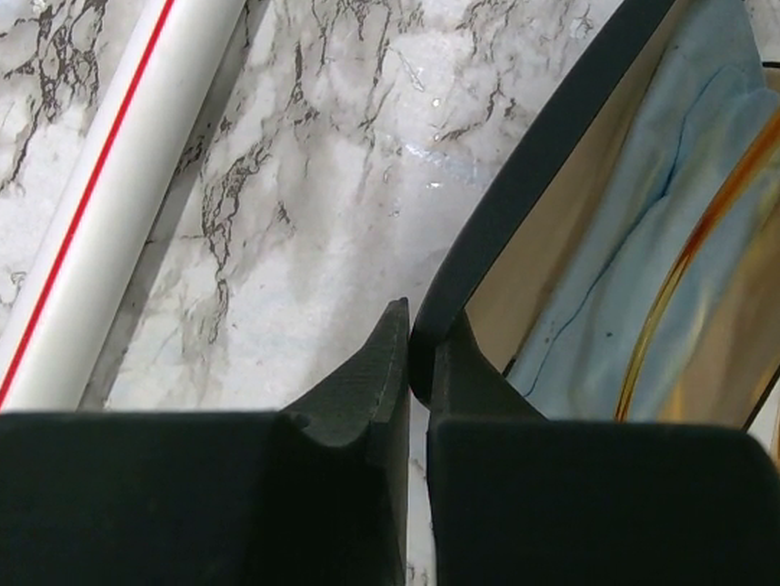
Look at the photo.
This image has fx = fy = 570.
Tell me the gap between the fingertips and the white pipe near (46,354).
roughly 10.8 cm

The light blue cloth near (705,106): how far in front of the fingers, along the direction the hand points?
About 6.4 cm, forward only.

To get my fingers lined up with the light blue cloth, which way and how far do I move sideways?
That's 8.5 cm to the right.

